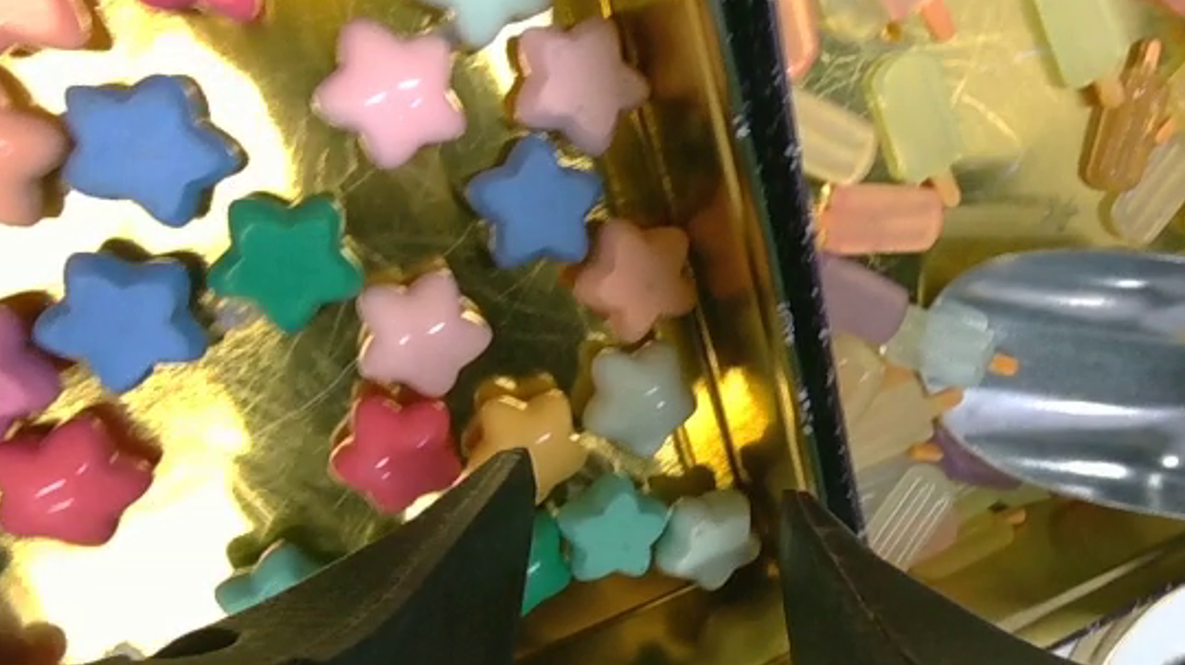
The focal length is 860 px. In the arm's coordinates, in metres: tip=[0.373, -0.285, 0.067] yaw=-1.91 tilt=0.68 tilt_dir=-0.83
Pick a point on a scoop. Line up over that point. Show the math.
Scoop: at (1179, 387)
Spot straight below the gripper: (599, 451)
Error right in the picture ≈ 0.123 m
Error up in the picture ≈ 0.009 m
Picture right, in the arm's axes = (cos(yaw), sin(yaw)) = (cos(-1.91), sin(-1.91)) = (-0.333, -0.943)
Picture up, in the arm's axes = (-sin(yaw), cos(yaw)) = (0.943, -0.333)
Move = error right × picture right + error up × picture up = 0.123 × (-0.333, -0.943) + 0.009 × (0.943, -0.333) = (-0.032, -0.119) m
Target = tip + move = (0.373, -0.285) + (-0.032, -0.119) = (0.341, -0.404) m
Distance to move = √((-0.032)² + (-0.119)²) = 0.123 m
Lined up before the move (within 0.02 m)? 0.123 ≥ 0.02, so no
